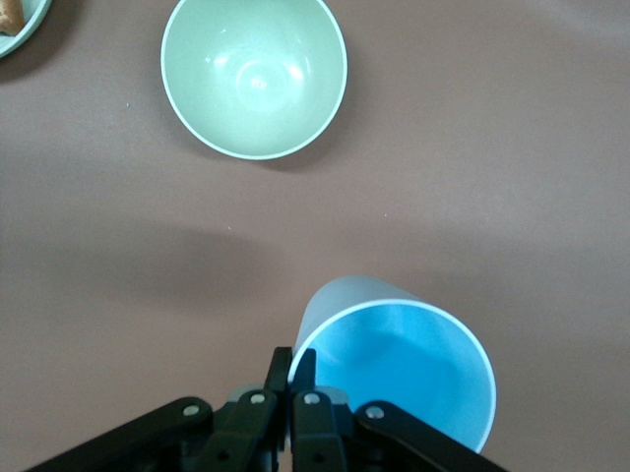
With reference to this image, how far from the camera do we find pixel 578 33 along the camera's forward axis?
342 millimetres

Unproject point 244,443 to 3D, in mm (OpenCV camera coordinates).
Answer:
(-17, 48, 90)

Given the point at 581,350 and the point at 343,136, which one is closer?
the point at 343,136

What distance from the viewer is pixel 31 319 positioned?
0.35 m

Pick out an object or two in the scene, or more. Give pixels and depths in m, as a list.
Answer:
- blue cup (394,369): 0.196 m

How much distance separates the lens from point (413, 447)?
0.310 ft

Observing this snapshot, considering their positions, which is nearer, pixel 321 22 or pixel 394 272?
pixel 321 22

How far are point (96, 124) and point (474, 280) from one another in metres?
0.37

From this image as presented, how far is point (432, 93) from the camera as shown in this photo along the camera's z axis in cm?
34.1

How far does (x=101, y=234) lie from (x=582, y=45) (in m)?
0.47

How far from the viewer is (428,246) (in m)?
0.36

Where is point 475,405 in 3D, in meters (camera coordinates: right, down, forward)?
(0.058, 0.061, 0.140)

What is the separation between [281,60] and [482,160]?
0.666 feet

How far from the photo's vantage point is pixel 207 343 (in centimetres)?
36.1

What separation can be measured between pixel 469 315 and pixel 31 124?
1.421 feet

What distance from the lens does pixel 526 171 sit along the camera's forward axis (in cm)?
35.8

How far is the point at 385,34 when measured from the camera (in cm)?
33.1

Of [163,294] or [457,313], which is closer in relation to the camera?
[163,294]
